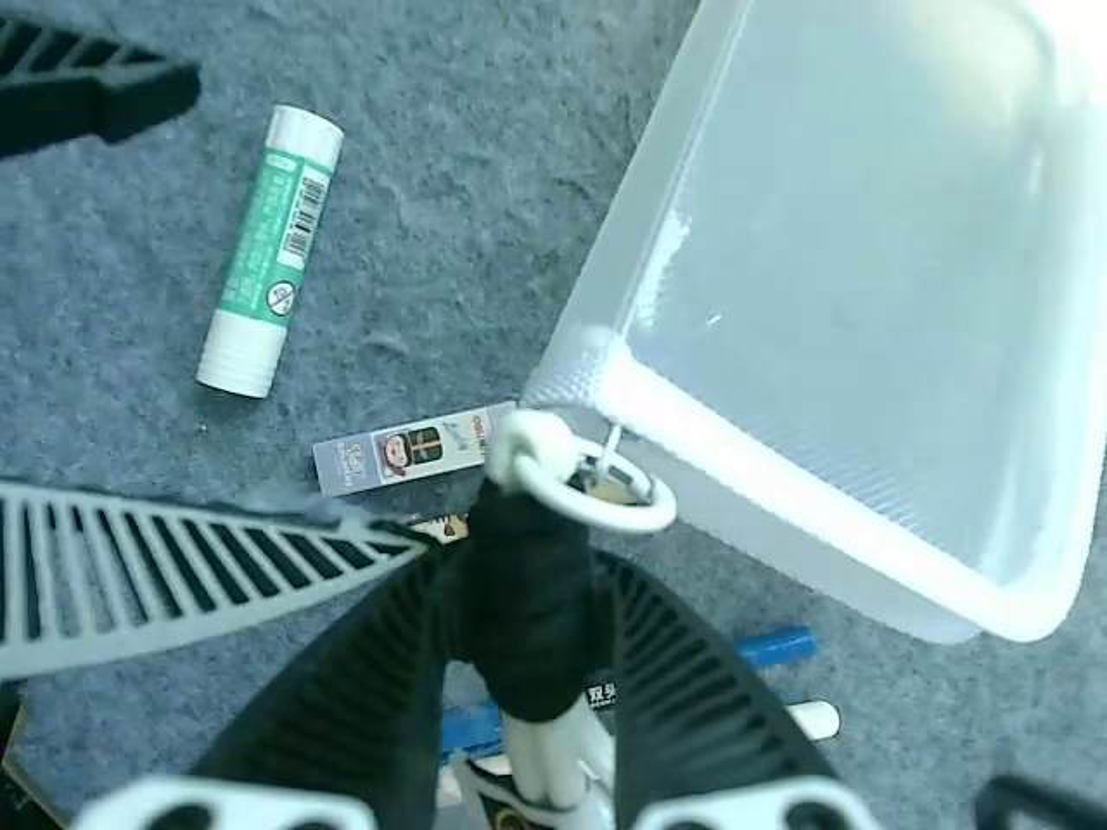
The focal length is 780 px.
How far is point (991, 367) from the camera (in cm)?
25.5
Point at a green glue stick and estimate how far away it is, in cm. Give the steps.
Position in the image: (268, 251)
Edge pixels: (230, 391), (313, 113)
Span in pixels = sqrt((313 - 230)^2 + (391 - 113)^2) = 290 px
Actual span: about 8.3 cm
Distance from the camera = focal length * actual span / span in pixels = 780 * 8.3 / 290 = 22.3 cm
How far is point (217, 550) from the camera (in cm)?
9.9
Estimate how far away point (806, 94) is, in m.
0.245
